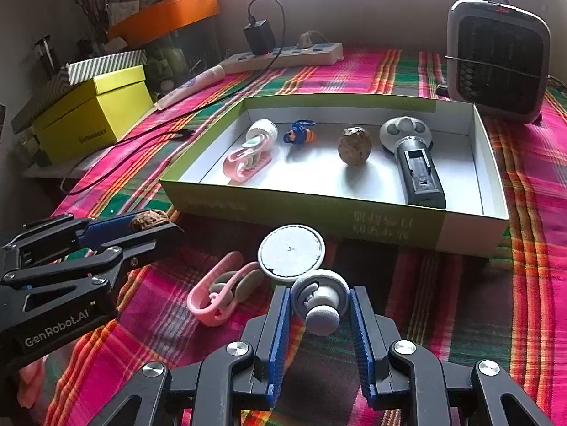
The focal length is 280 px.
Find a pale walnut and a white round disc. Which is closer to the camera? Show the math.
Pale walnut: at (355, 145), depth ≈ 20.7 cm
White round disc: at (291, 250), depth ≈ 14.0 cm
Compare the depths: 14.0 < 20.7
Closer to the camera: white round disc
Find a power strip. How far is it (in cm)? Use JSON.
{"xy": [286, 55], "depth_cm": 44.8}
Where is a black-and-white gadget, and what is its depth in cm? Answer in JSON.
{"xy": [415, 164], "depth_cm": 18.5}
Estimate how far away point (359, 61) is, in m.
0.437
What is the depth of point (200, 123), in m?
0.343
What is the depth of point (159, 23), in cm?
41.4
